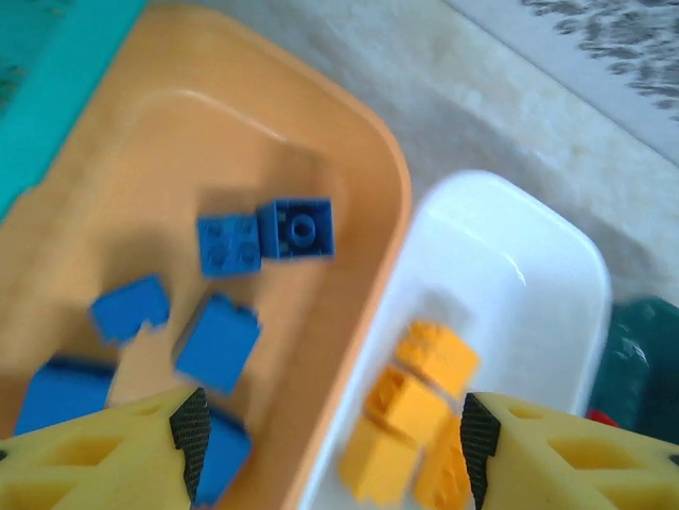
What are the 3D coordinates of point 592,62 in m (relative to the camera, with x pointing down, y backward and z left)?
(-0.150, -0.316, -0.199)

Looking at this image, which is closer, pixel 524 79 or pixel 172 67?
pixel 172 67

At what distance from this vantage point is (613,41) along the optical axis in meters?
0.294

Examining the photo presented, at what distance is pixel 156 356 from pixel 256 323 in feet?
0.200

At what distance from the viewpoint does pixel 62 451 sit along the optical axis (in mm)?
67

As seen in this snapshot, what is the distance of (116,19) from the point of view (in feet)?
0.428

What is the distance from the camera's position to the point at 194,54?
0.663 feet

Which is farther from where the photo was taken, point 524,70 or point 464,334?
point 524,70

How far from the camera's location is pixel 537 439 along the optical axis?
6.8 centimetres

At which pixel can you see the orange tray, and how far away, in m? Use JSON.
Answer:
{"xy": [393, 181], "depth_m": 0.220}

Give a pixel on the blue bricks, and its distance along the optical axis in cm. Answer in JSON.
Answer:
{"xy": [216, 339], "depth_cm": 21.0}

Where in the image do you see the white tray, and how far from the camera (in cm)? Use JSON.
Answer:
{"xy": [573, 243], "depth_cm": 28.1}

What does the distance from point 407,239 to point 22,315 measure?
196 mm

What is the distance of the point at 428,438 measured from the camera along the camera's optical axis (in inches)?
10.21

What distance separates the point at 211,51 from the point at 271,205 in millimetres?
79

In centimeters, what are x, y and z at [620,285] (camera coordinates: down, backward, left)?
(2.4, -37.4, -26.0)

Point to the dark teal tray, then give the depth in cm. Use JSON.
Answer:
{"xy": [642, 351], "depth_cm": 37.0}

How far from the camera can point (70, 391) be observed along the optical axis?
0.614 feet

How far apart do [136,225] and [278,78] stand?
0.356ft

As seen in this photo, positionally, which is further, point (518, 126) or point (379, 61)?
point (518, 126)

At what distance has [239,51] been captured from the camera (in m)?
0.197
